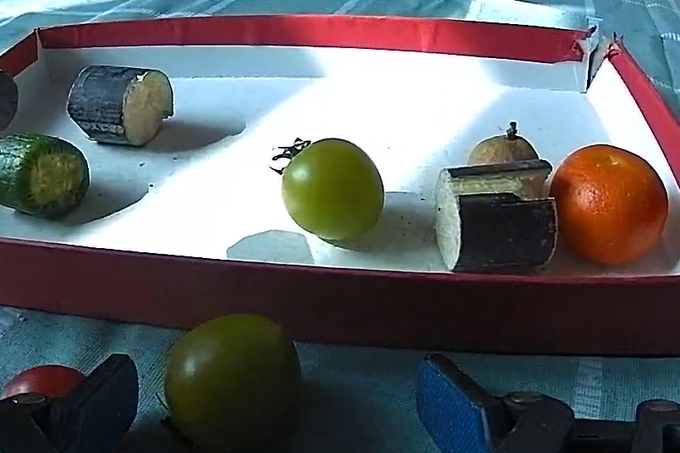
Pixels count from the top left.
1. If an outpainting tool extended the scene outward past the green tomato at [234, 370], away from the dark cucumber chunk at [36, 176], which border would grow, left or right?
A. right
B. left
A
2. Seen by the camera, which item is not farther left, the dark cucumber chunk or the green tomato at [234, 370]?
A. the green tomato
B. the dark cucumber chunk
A
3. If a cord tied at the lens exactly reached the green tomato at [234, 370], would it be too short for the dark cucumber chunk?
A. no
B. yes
B
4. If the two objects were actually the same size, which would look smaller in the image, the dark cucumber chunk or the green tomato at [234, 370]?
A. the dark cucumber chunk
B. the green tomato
A
